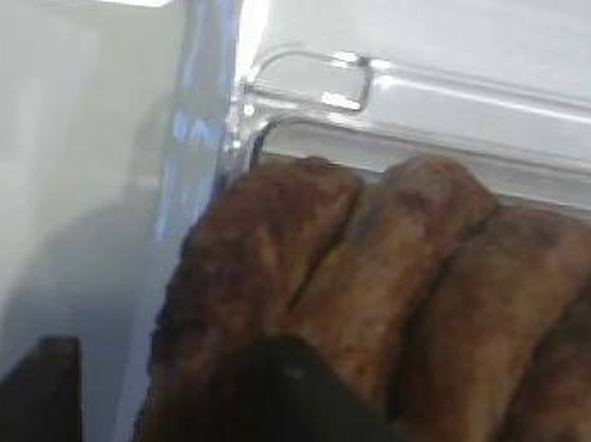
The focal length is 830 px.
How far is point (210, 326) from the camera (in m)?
0.11
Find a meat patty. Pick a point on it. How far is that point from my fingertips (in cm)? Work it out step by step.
Where the fingertips would meet: pixel (172, 399), depth: about 12.2 cm
Meat patty: pixel (509, 280), depth: about 13.7 cm
Forward = object depth - fingertip depth = 13.7 - 12.2 = 1.5 cm
Right of the fingertips: about 5.5 cm
Down from the fingertips: about -1.7 cm
Distance = sqrt(forward^2 + right^2 + down^2) = sqrt(1.5^2 + 5.5^2 + (-1.7)^2) = 5.9 cm
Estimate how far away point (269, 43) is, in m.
0.19
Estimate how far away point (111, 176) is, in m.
0.18
